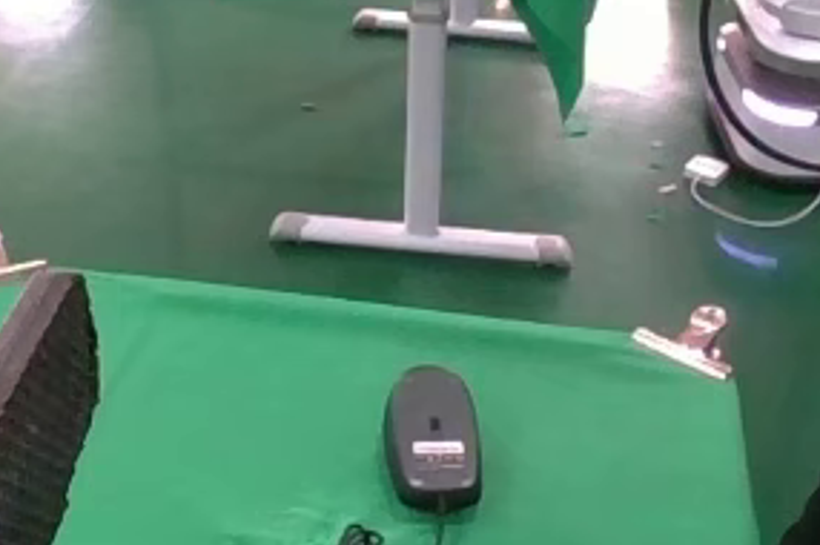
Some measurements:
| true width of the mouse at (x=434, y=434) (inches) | 2.5 |
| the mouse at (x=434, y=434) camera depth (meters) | 0.851 |
